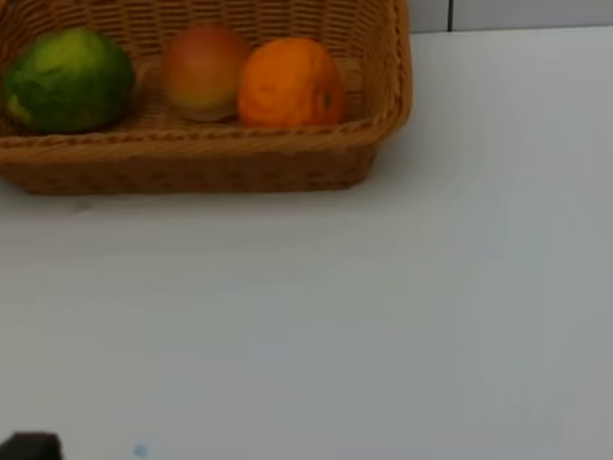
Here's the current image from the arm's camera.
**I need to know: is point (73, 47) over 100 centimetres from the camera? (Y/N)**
N.

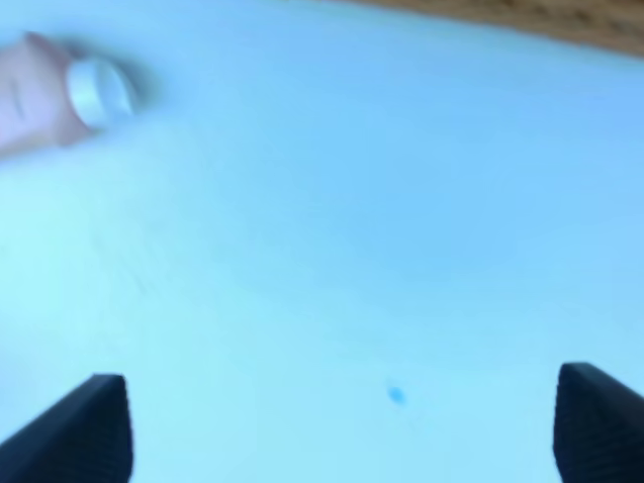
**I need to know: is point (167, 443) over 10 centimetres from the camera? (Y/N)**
Y.

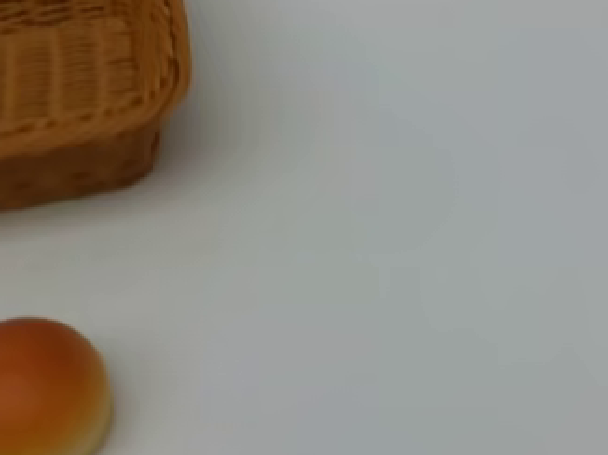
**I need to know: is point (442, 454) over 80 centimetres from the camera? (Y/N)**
N.

